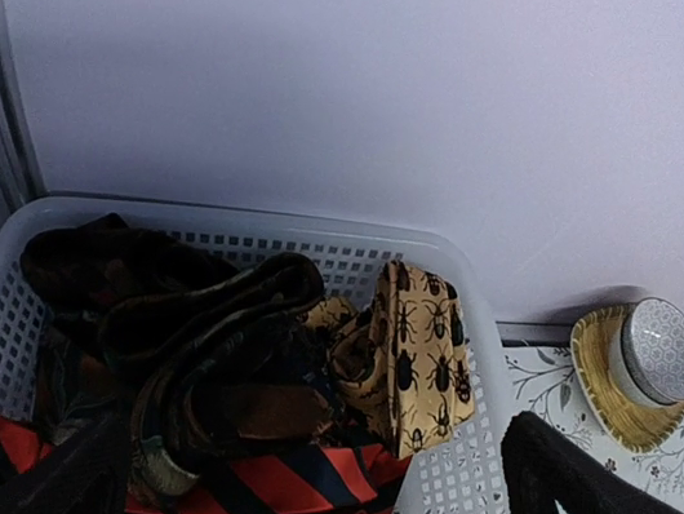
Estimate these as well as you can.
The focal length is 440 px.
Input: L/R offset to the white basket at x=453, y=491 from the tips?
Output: right by 93 millimetres
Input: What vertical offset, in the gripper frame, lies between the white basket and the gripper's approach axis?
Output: down by 187 millimetres
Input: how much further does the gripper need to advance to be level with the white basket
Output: 85 millimetres
